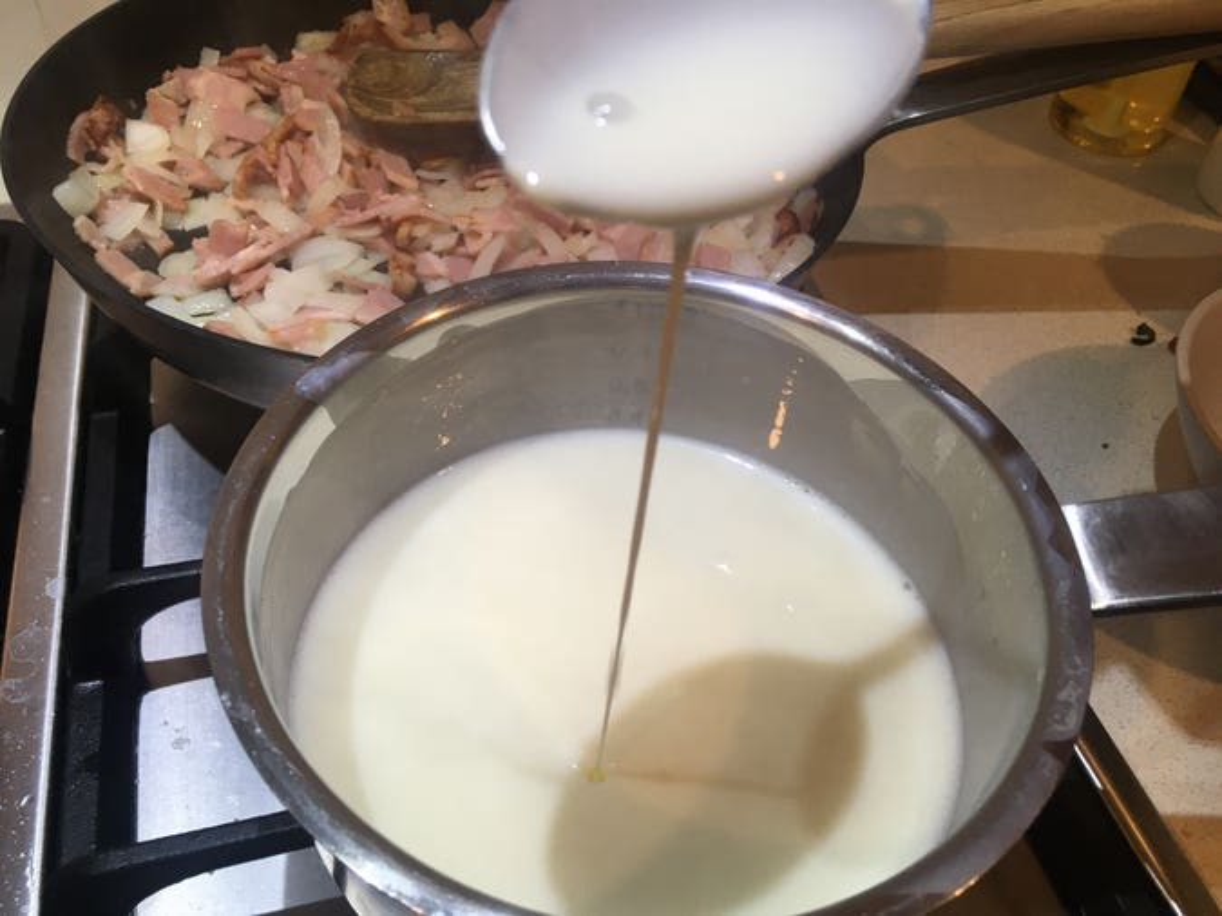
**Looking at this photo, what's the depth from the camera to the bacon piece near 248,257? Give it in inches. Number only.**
20.8

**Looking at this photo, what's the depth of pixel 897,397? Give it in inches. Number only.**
16.1

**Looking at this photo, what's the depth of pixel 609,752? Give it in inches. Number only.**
15.9

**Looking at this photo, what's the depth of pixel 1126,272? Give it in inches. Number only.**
22.1

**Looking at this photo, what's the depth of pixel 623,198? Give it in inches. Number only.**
13.8

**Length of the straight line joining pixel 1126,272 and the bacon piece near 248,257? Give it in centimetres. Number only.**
26.1

